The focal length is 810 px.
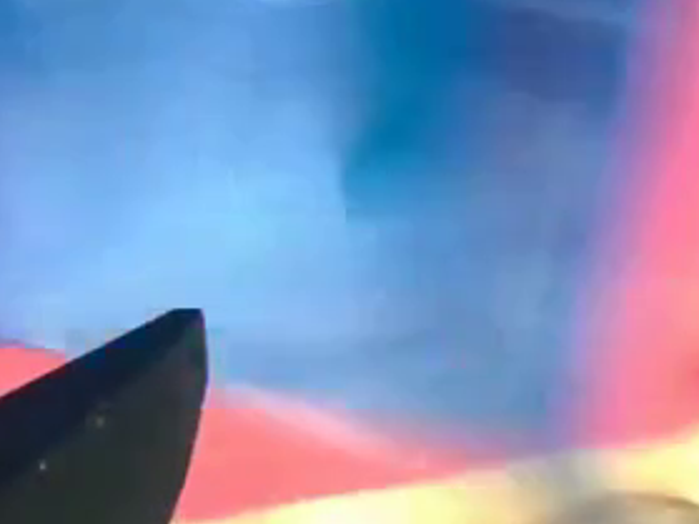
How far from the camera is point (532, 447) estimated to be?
0.287 meters

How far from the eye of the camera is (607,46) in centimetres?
21.6

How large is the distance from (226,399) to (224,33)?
0.367 feet

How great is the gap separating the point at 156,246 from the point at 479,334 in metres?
0.102

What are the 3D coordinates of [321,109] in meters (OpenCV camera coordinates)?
(-0.007, -0.040, 0.212)

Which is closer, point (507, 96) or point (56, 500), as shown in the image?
point (56, 500)

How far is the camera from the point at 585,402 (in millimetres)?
279

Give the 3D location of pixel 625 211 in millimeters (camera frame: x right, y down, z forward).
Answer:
(84, -15, 243)

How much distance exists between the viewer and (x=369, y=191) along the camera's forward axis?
0.743 feet

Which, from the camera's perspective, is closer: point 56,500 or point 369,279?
point 56,500

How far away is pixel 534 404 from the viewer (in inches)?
10.88

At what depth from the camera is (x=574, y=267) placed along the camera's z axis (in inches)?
9.86

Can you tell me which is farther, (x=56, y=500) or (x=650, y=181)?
(x=650, y=181)

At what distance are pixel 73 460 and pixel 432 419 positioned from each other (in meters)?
0.207

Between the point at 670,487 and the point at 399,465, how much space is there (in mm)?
118

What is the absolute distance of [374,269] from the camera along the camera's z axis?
0.785 ft

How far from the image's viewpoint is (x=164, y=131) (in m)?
0.208

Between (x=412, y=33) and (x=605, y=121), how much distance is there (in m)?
0.064

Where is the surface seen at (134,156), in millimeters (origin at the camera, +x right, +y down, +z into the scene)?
(-54, -27, 211)

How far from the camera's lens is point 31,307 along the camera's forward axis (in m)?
0.228

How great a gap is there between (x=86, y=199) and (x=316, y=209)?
0.194ft
